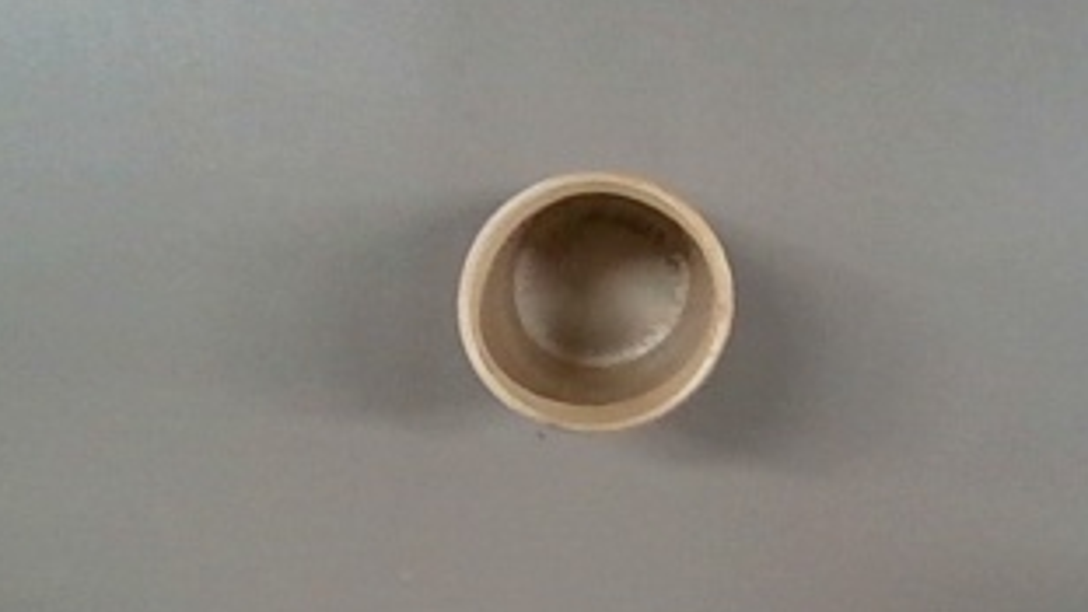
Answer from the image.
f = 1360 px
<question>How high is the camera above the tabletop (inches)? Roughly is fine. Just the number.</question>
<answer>21</answer>
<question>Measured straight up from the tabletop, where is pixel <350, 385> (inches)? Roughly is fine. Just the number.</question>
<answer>0</answer>
